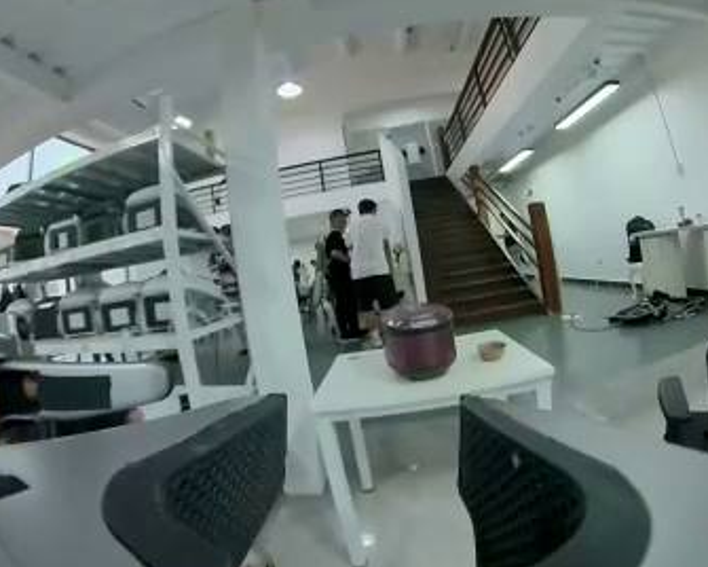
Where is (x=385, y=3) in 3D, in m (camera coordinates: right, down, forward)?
(0.176, -1.634, 1.449)

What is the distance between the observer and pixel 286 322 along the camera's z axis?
65.45 inches

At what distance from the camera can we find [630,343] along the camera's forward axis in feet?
6.348

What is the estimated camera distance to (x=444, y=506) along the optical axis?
1378 mm

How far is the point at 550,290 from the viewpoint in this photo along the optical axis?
328.7 cm

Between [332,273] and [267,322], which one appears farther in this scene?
[332,273]

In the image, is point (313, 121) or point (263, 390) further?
point (313, 121)

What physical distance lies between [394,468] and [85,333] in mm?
1868

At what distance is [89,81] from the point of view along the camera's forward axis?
170.1 cm

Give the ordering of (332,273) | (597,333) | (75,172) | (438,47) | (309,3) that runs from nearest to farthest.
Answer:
(75,172) → (309,3) → (597,333) → (332,273) → (438,47)

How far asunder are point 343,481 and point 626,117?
4400 mm

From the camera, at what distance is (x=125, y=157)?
1.212 m

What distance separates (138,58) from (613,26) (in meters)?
3.866

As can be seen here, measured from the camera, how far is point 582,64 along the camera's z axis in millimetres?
2160

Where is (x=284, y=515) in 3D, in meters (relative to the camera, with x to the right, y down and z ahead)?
(-0.369, 1.226, 1.508)

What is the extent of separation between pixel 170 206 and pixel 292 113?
24.873 ft

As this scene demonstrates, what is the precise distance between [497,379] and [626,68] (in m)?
3.952

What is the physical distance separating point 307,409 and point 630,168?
13.728 ft

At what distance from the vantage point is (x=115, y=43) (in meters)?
1.505

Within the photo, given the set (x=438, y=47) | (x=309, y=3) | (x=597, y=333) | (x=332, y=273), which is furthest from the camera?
(x=438, y=47)

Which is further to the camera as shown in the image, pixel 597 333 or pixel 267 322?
pixel 597 333

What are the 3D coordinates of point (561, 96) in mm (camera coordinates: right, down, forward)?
(2590, -2278, 3112)

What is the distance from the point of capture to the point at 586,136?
11.479ft
